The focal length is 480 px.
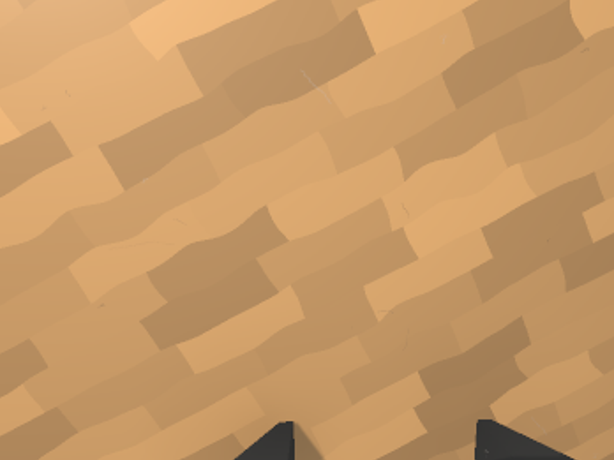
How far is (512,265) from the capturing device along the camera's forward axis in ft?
0.492

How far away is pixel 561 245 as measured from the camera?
0.495 ft

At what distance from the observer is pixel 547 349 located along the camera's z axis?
0.158 metres

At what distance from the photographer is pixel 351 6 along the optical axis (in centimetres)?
12.9

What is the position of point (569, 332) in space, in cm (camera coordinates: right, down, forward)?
(8.7, 3.4, 15.8)

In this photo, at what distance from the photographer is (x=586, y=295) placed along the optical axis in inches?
6.13

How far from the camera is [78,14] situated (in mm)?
120

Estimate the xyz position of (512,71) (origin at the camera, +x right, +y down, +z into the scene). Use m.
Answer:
(0.057, -0.043, 0.138)

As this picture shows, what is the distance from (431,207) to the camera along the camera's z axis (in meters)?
0.142

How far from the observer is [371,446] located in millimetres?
156

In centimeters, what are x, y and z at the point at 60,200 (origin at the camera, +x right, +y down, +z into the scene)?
(-6.5, -0.7, 12.8)

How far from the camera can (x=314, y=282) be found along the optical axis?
0.466 ft
